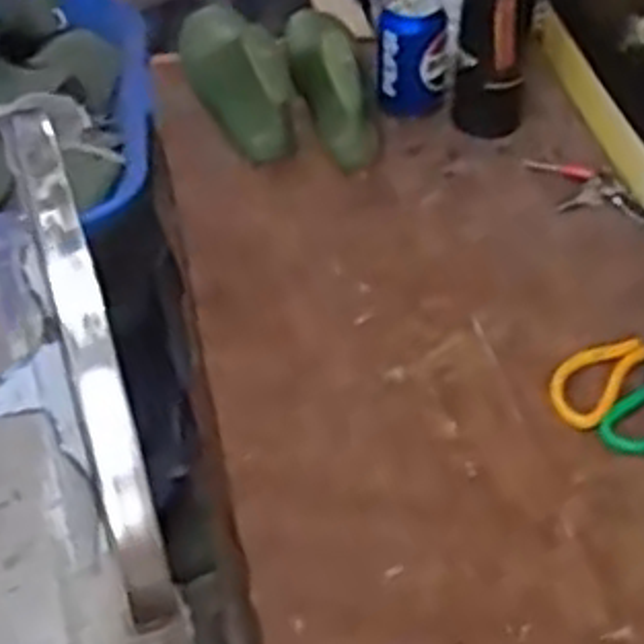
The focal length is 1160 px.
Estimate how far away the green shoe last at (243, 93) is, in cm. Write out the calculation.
Edges: (204, 4), (281, 159)
Physical size: about 16.7 cm
Size in pixels = sqrt((281 - 204)^2 + (159 - 4)^2) = 173 px
Distance = focal length * physical size / size in pixels = 1160 * 16.7 / 173 = 112.0 cm
